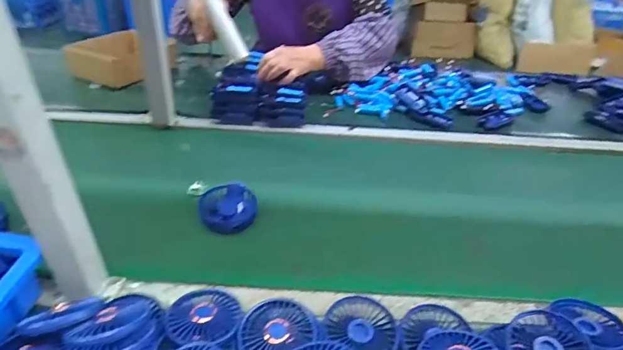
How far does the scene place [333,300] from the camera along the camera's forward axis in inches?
21.02

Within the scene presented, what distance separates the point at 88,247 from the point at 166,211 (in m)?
0.231

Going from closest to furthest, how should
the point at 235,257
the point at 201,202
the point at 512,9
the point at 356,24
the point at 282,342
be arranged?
the point at 282,342, the point at 201,202, the point at 235,257, the point at 356,24, the point at 512,9

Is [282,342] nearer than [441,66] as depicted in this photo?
Yes

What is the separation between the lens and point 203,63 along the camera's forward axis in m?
1.164

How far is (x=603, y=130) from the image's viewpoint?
0.952 m

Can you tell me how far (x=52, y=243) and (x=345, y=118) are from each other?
60.9cm

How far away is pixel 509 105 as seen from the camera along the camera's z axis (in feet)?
3.023

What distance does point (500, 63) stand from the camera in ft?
8.724

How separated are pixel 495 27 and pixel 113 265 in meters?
2.568

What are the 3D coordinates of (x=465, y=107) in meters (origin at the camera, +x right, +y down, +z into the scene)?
(0.327, -0.143, 0.902)

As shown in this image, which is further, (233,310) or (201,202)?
(201,202)

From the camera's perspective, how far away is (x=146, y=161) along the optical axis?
72.2 centimetres

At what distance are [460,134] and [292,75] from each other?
371mm

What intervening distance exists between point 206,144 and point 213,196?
0.137 m

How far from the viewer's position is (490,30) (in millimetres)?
2604

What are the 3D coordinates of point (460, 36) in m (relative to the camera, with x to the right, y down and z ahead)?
(0.907, -0.850, 2.600)

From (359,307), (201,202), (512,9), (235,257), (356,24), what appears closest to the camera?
(359,307)

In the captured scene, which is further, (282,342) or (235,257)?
(235,257)

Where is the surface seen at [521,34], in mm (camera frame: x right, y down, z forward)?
(1218, -818, 2468)

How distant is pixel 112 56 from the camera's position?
3.011 feet

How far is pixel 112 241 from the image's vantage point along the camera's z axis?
2.356 feet

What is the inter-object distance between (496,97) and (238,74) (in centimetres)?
57.9
